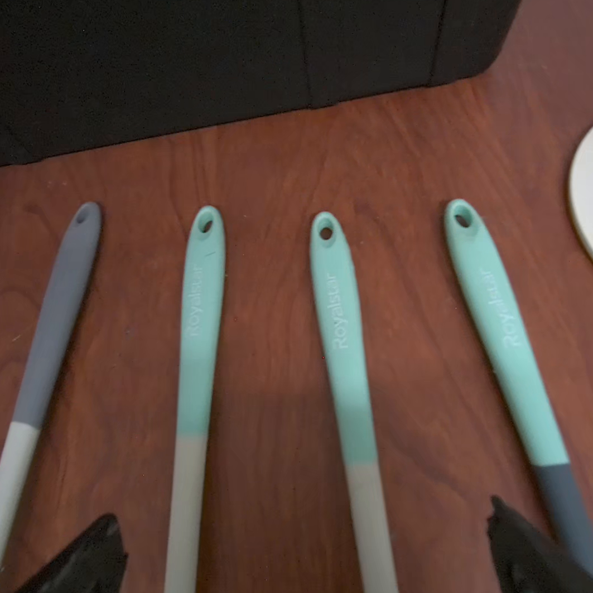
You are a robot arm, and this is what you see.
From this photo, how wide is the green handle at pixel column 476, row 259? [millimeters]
Approximately 17 millimeters.
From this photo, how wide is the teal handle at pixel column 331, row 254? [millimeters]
Approximately 17 millimeters.
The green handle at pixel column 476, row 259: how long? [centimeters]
11 centimeters, roughly.
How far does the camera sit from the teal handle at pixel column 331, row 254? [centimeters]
About 18 centimeters from the camera.
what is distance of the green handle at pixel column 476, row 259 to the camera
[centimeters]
The depth is 17 centimeters.
